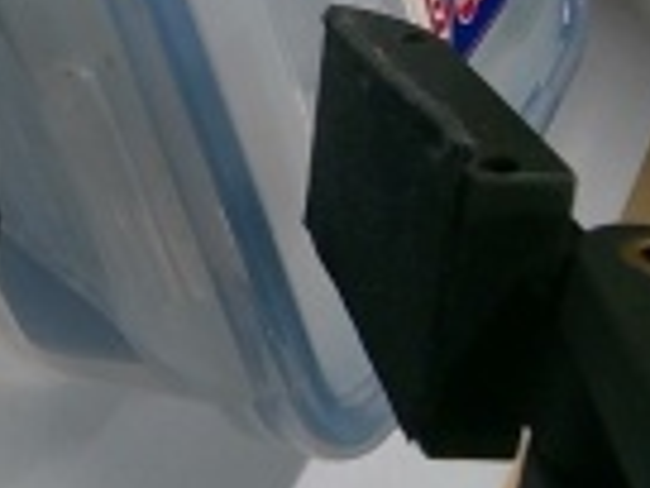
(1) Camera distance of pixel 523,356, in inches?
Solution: Roughly 3.4 inches
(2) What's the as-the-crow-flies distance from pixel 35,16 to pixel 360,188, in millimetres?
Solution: Roughly 35 millimetres
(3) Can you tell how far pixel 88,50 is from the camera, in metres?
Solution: Roughly 0.096 metres
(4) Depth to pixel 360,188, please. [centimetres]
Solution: Roughly 9.5 centimetres
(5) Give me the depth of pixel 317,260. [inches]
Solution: Roughly 4.3 inches
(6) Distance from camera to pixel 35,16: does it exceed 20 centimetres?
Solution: No
